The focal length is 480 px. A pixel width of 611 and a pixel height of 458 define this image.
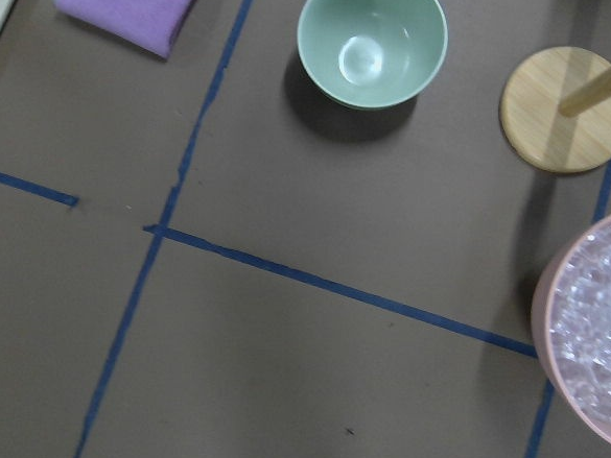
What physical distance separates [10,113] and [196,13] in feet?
0.703

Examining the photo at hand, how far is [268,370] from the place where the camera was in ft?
1.512

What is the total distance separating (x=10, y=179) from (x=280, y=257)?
280mm

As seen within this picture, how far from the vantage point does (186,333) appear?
0.463m

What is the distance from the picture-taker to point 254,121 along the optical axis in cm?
48.2

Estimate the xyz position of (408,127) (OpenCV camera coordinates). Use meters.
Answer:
(0.103, -0.101, 0.482)

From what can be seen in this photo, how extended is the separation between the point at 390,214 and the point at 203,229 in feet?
0.603

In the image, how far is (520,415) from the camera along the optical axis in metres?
0.457

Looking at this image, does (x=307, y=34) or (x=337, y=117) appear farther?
(x=337, y=117)

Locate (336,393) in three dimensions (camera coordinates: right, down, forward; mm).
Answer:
(29, 156, 460)

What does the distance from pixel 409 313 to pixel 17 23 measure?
19.54 inches

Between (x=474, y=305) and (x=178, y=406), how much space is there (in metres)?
0.297

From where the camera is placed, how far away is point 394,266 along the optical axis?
47.0 cm

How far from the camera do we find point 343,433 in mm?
456

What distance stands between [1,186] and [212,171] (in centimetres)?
21.1

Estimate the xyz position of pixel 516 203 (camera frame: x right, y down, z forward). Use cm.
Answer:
(20.6, -2.5, 47.4)

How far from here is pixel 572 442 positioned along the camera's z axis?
0.455 m

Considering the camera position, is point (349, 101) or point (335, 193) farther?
point (335, 193)

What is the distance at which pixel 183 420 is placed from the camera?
0.456 metres

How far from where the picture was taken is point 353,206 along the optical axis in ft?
1.559
